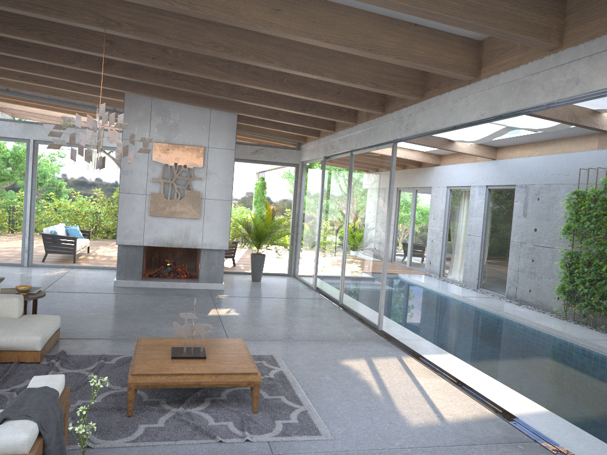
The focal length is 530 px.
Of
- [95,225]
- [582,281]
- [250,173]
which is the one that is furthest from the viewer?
[250,173]

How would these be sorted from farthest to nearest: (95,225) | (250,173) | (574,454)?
(250,173) → (95,225) → (574,454)

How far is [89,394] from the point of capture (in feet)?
14.7

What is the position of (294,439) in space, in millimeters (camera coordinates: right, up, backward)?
(-64, -1584, -3930)

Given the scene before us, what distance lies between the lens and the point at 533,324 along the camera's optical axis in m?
9.09

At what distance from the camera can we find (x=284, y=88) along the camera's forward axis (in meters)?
7.15

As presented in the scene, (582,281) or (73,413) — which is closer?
(73,413)

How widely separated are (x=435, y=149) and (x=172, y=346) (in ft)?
35.0

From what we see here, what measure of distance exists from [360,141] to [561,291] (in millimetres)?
4651

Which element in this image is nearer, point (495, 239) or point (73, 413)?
point (73, 413)

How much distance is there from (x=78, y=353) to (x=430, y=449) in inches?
148

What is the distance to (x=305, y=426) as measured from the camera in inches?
164

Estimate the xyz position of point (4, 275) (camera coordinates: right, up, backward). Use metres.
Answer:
(-5.61, -0.91, -9.86)

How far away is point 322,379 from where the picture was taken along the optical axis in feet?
17.5

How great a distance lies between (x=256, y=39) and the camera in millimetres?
5852

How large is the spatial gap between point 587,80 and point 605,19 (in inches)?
16.5

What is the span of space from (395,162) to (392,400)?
369 centimetres

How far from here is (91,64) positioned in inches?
300

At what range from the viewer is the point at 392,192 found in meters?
7.55

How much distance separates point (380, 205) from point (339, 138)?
2190 millimetres

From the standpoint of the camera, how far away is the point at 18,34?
632 centimetres

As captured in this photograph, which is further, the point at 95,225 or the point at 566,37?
the point at 95,225

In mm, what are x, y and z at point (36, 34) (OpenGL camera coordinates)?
(-3235, 2338, -6369)
